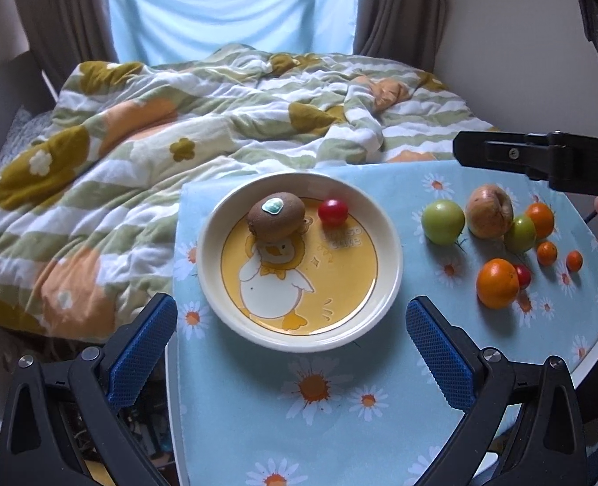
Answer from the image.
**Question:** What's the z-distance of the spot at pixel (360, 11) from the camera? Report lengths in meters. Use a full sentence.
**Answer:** The spot at pixel (360, 11) appears at a camera distance of 0.987m.

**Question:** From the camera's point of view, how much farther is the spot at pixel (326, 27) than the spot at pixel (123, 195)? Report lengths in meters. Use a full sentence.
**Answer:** Compared with the spot at pixel (123, 195), the spot at pixel (326, 27) is farther from the lens by 0.576m.

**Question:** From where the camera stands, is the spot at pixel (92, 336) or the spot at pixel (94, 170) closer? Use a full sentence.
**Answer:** Of the spot at pixel (92, 336) and the spot at pixel (94, 170), the lower depth value goes to the spot at pixel (92, 336).

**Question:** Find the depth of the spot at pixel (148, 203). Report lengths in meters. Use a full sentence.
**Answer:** The spot at pixel (148, 203) appears at a camera distance of 0.557m.

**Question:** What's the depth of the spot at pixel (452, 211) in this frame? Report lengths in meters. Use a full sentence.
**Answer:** Measured from the camera, the spot at pixel (452, 211) is 0.273m away.

